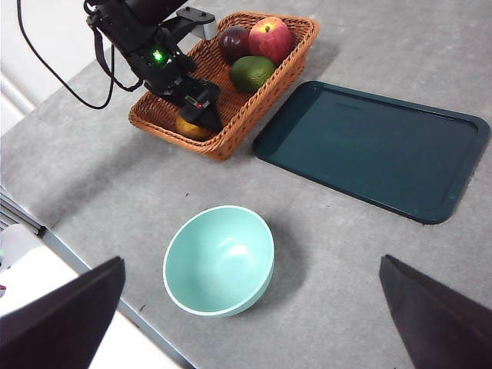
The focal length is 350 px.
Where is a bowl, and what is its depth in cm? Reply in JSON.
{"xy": [217, 269], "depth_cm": 39.8}
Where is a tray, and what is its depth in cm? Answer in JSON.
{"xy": [402, 157], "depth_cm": 42.3}
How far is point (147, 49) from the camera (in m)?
0.41
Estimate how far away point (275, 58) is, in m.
0.53
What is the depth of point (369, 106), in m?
0.48
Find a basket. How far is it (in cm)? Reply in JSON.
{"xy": [152, 114], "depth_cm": 55.2}
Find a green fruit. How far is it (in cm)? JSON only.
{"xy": [250, 72], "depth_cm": 51.5}
